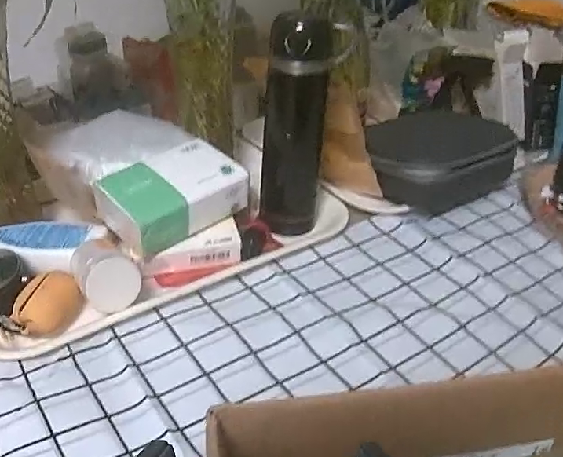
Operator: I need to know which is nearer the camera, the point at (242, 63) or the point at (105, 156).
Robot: The point at (105, 156).
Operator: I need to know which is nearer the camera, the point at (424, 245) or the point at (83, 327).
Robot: The point at (83, 327).
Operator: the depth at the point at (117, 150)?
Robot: Roughly 24.6 in.
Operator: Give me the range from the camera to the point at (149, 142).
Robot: Roughly 25.2 in.
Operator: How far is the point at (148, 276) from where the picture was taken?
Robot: Roughly 22.5 in.
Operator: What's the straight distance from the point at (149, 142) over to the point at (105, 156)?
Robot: Roughly 2.1 in.
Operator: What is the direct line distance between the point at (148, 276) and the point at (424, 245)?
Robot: Roughly 12.1 in.
